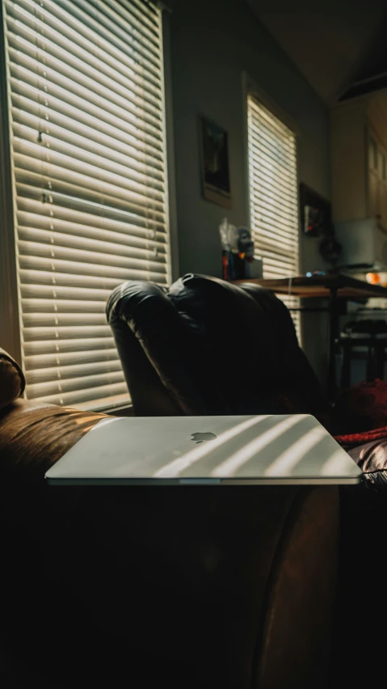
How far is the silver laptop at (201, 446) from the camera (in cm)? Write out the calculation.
Endpoints: (46, 471), (360, 469)
True size: about 35.1 cm
Size in pixels = sqrt((360 - 46)^2 + (471 - 469)^2) = 314 px
Focal length: about 450 px
Distance = focal length * true size / size in pixels = 450 * 35.1 / 314 = 50.3 cm
